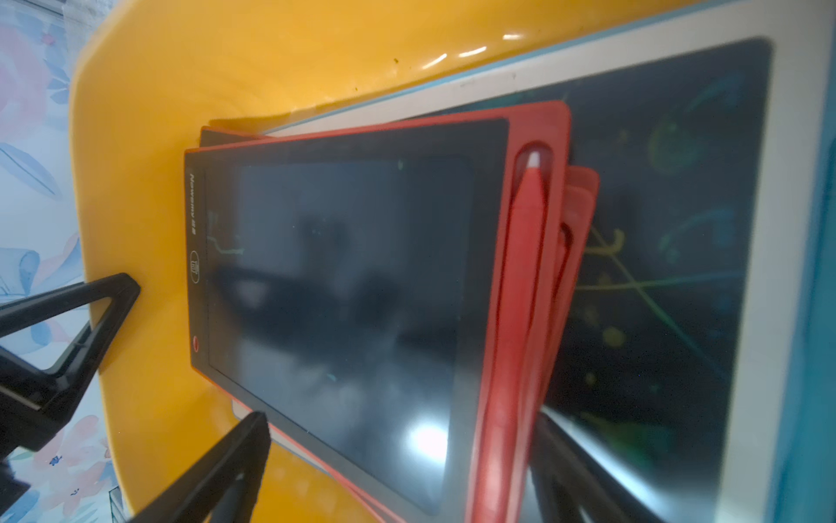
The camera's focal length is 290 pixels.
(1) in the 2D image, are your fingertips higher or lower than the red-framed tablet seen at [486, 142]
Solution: lower
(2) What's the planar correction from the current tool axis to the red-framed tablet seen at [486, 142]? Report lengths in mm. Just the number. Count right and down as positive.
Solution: (24, -78)
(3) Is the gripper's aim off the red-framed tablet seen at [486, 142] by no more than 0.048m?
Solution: no
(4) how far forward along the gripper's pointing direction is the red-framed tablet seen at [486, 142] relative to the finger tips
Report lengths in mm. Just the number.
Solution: 31
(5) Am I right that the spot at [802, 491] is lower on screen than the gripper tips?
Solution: yes
